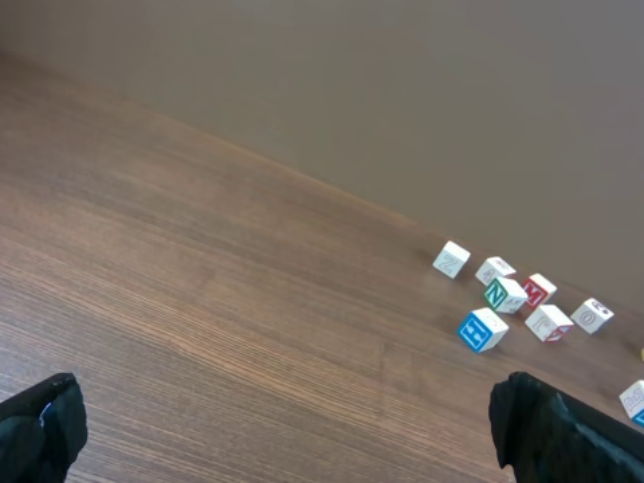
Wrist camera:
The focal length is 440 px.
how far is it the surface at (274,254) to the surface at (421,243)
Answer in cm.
Roughly 23.7cm.
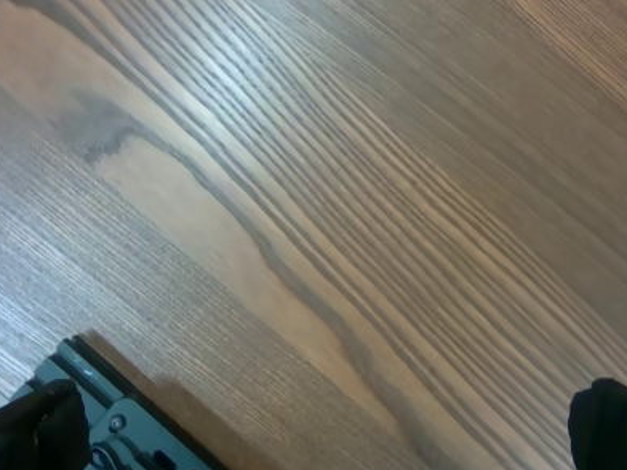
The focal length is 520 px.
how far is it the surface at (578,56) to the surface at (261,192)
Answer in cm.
Roughly 23.8cm.
